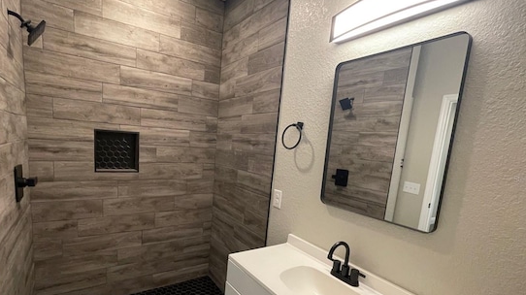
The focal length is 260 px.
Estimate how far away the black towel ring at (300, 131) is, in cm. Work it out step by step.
Opposite edges: (292, 123), (292, 150)
Physical size ~ 17.0 cm
Size in pixels = 150 - 123 = 27 px
Distance from the camera = focal length * physical size / size in pixels = 260 * 17.0 / 27 = 163.7 cm
